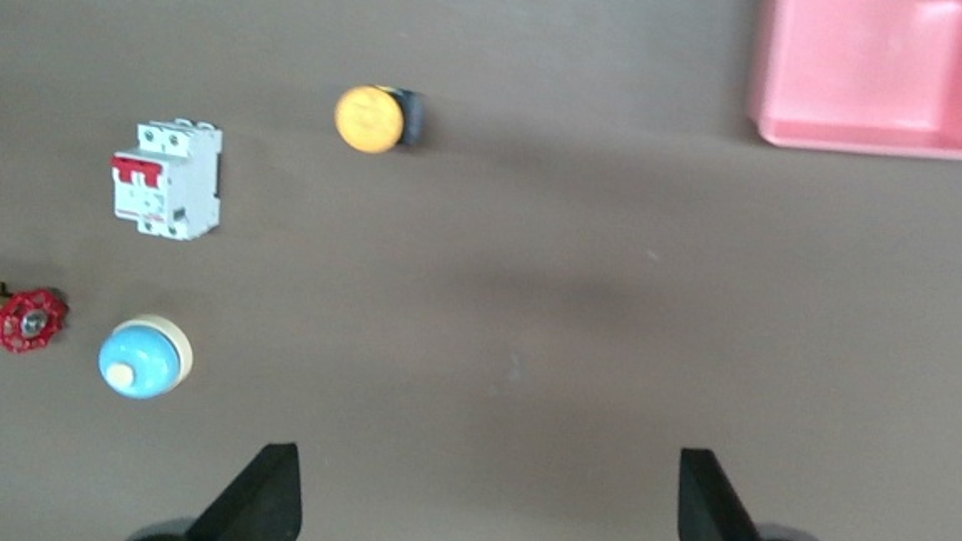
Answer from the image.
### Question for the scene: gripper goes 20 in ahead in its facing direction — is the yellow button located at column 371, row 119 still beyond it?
no

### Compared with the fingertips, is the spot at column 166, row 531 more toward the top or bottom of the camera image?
bottom

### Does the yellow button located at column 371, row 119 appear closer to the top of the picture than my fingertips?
yes

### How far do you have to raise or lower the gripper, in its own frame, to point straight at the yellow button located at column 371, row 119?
3.9 in up

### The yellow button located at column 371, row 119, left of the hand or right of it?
left

